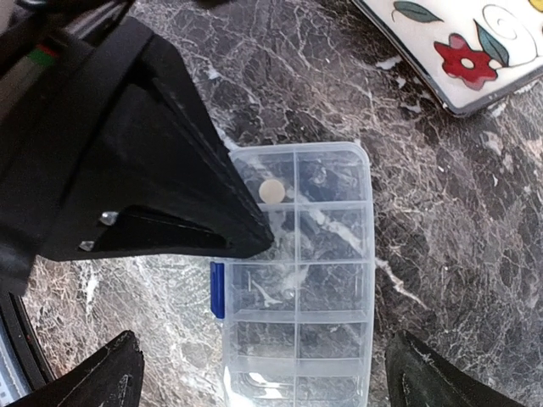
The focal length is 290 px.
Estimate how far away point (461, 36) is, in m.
0.127
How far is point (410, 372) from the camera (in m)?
0.077
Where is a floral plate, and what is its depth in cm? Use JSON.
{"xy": [476, 50], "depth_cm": 12.3}
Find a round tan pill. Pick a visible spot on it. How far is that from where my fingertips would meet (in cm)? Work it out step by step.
Where the fingertips would meet: at (264, 351), depth: about 9.4 cm
Round tan pill: at (272, 192), depth: about 14.2 cm
Ahead = object depth - fingertip depth = 14.2 - 9.4 = 4.8 cm
Right of the fingertips: about 0.4 cm
Down from the fingertips: about -5.7 cm
Straight-line distance = sqrt(ahead^2 + right^2 + down^2) = sqrt(4.8^2 + 0.4^2 + (-5.7)^2) = 7.5 cm
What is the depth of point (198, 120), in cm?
7.5
